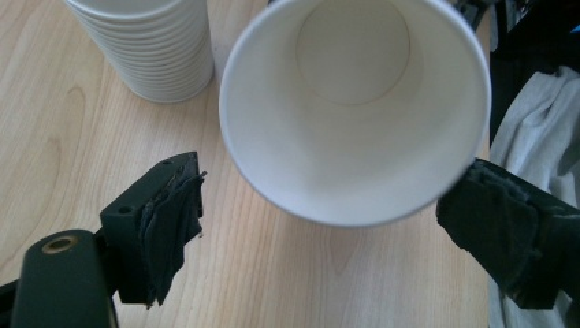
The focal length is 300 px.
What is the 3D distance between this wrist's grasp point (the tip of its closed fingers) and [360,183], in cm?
1.8

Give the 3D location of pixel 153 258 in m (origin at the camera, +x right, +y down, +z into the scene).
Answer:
(-0.032, 0.023, 0.070)

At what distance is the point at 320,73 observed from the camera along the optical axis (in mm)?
136

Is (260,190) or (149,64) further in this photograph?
(149,64)

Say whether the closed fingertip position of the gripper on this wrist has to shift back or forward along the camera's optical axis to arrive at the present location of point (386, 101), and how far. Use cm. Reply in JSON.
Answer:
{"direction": "forward", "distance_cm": 2.1}

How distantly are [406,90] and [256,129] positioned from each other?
66 millimetres

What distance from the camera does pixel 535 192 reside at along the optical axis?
7.3 cm

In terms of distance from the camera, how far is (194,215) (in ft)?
0.302

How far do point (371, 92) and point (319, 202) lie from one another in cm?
6.2

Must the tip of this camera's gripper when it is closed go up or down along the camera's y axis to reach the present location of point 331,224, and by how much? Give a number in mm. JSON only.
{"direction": "down", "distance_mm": 19}

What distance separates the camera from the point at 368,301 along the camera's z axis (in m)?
0.221

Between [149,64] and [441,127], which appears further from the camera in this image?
[149,64]

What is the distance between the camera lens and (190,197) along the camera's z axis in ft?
0.290

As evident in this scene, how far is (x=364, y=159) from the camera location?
4.67 inches

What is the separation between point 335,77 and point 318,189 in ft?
0.184

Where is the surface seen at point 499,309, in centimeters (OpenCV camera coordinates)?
(18.6, 12.9, 26.1)

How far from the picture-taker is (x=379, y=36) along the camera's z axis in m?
0.124

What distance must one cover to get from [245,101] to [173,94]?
14.7 cm

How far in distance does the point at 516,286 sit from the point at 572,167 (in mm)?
271

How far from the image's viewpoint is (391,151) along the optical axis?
0.377 ft

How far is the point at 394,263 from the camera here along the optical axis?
231mm

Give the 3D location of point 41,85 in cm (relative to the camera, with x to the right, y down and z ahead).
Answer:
(-18.6, -5.9, 22.0)

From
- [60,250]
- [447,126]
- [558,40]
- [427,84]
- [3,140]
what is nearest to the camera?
[60,250]

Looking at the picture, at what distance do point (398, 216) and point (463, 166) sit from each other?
0.096 feet

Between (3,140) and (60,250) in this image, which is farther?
(3,140)

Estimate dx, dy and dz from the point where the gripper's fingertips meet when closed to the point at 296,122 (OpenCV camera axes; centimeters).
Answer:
(-0.7, -2.0, 1.3)

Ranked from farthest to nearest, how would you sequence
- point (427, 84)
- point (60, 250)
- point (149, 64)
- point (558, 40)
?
point (558, 40) > point (149, 64) > point (427, 84) > point (60, 250)
